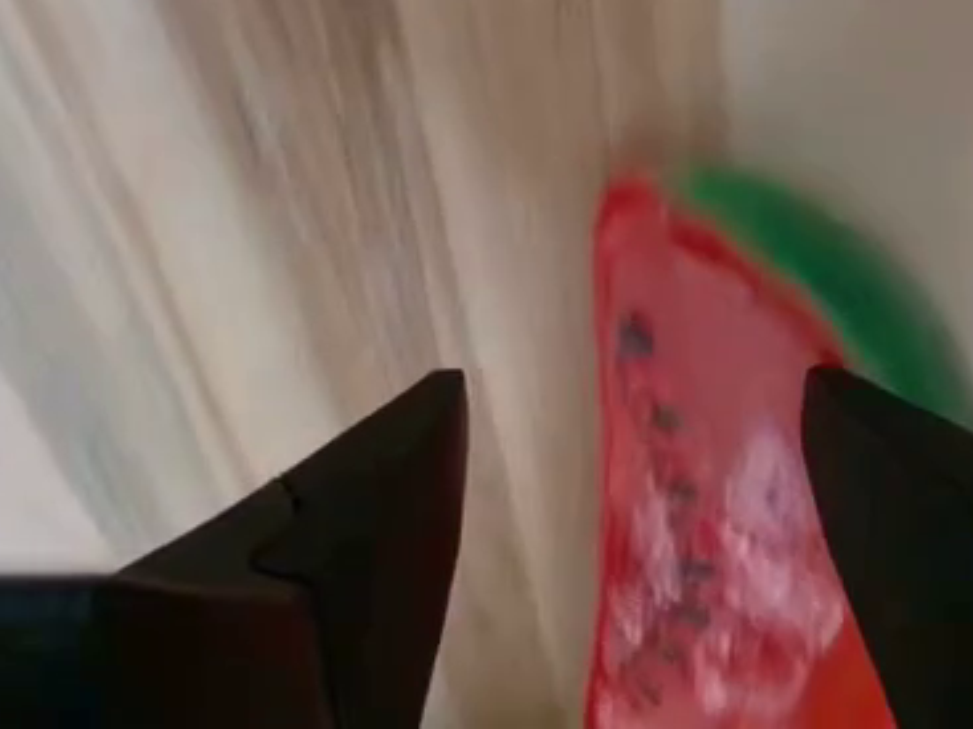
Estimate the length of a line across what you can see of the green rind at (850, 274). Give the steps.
Real size: about 1.3 cm
Edges: (818, 309), (876, 248)
Apparent size = sqrt((876 - 818)^2 + (309 - 248)^2) = 84 px
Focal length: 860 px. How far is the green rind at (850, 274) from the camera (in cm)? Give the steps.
Depth = focal length * real size / apparent size = 860 * 1.3 / 84 = 13.3 cm
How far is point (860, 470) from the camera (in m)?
0.089
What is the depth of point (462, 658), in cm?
19.6
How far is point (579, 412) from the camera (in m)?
0.154
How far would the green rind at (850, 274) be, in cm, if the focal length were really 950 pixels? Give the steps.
Depth = focal length * real size / apparent size = 950 * 1.3 / 84 = 14.7 cm
